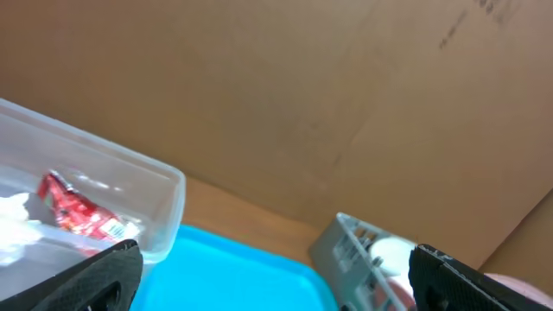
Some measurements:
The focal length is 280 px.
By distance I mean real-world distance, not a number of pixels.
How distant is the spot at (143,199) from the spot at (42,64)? roughly 0.358 metres
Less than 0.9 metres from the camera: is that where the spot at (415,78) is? yes
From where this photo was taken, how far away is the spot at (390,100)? roughly 0.631 metres
